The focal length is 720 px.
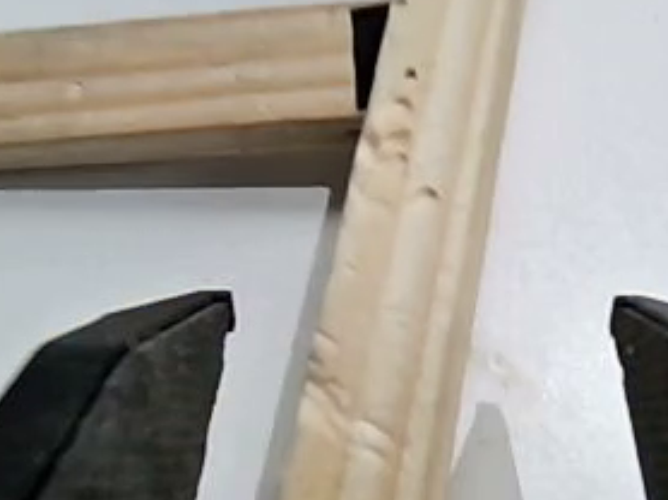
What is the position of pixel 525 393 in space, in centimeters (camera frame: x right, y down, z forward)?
(3.4, 2.5, 12.5)

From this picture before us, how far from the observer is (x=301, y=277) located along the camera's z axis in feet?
0.456

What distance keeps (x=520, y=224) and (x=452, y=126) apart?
0.033 meters

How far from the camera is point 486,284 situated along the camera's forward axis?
13.4 cm

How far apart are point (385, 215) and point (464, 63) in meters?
0.030

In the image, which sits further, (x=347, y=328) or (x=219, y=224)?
(x=219, y=224)

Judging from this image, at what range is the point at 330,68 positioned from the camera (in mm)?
130

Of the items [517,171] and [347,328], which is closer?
[347,328]

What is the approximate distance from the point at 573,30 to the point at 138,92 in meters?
0.090

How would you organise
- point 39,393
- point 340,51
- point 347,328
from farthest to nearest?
point 340,51 → point 347,328 → point 39,393

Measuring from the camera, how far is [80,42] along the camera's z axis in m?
0.146

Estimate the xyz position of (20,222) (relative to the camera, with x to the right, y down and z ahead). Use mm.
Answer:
(-59, -5, 149)

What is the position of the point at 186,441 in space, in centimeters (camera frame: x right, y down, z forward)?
(-1.7, 2.2, 8.5)

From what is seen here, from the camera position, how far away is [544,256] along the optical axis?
136mm

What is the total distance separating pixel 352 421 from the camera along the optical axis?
97 millimetres

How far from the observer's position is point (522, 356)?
0.128 meters

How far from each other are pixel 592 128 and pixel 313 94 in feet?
0.192

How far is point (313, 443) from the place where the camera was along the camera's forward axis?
0.319 feet

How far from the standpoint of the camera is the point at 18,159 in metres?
0.146

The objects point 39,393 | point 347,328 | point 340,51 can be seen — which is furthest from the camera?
point 340,51

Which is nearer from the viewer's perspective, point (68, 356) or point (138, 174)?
point (68, 356)

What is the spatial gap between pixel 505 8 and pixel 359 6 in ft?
0.088

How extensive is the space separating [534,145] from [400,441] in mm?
75
